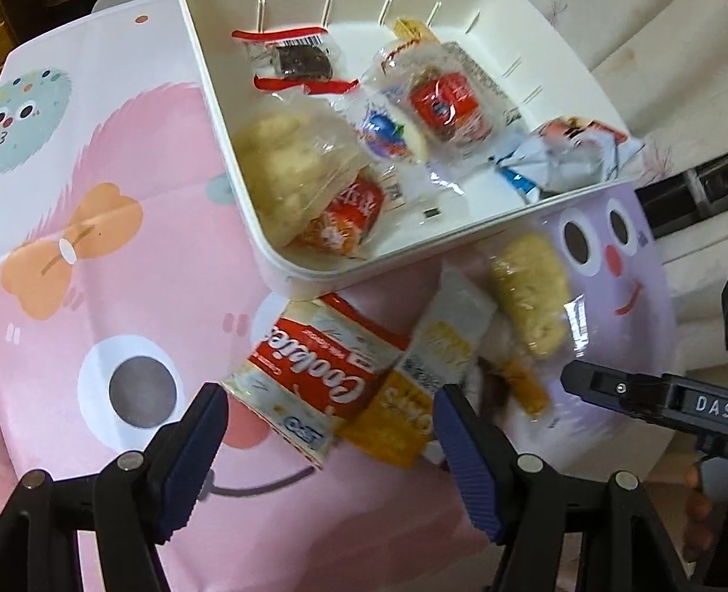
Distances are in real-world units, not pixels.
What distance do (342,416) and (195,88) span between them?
0.791 feet

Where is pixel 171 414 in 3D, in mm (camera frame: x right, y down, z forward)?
(-104, 65, 169)

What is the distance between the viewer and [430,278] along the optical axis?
0.760 feet

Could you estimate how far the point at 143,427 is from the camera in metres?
0.16

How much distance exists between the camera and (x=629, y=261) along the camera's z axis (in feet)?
1.05

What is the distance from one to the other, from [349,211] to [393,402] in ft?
0.33

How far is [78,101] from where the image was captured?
0.18 metres

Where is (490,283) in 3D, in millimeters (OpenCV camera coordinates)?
(87, -9, 238)

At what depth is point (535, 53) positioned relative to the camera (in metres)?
0.27

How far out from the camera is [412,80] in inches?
7.71

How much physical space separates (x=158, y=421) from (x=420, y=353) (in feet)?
0.49

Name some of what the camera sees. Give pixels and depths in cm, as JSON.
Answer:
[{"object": "white bin", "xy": [235, 94], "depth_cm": 21.5}, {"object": "cartoon-print tablecloth", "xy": [53, 229], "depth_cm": 16.3}]

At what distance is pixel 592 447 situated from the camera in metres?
0.26

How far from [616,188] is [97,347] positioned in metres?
0.52

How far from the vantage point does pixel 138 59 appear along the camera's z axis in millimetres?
202

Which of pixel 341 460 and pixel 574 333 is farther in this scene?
pixel 574 333

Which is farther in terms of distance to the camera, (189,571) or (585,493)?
(189,571)
